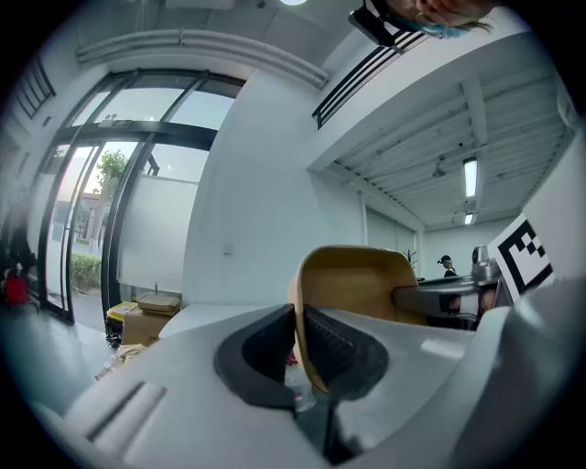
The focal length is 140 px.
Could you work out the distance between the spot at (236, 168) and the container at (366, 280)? 5 feet
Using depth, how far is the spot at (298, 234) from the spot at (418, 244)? 15 feet
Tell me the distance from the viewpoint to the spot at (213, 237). 4 feet
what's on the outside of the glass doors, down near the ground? a green hedge
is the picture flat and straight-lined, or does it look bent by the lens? bent, like a fisheye view
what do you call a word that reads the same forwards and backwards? a word that reads the same both ways is called a palindrome.
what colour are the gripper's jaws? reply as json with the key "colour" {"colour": "black"}
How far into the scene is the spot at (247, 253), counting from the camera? 4 feet
